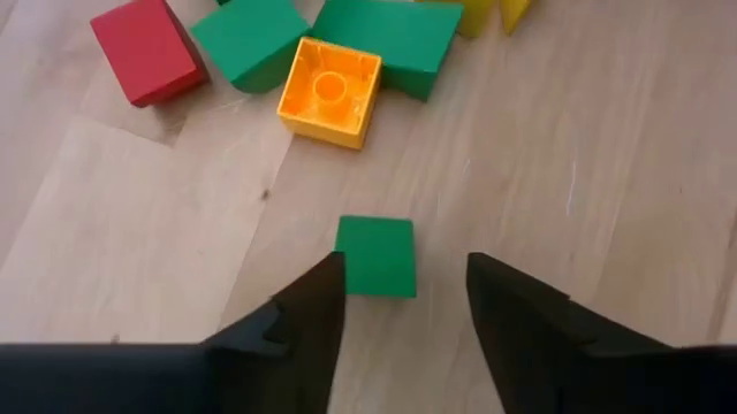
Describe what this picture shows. Two dark gripper fingers are open around a green block on a light wooden surface, with red, green, orange and yellow blocks grouped near the top.
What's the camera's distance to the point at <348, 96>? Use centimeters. 14.3 centimetres
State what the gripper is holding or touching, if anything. Nothing clearly held; a green block lies between its open fingers
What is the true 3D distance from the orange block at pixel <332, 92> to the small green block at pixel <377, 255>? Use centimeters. 6.6 centimetres
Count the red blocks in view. There is one red block.
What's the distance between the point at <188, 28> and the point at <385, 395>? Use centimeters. 17.9 centimetres
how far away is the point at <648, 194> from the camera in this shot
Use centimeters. 15.7 centimetres
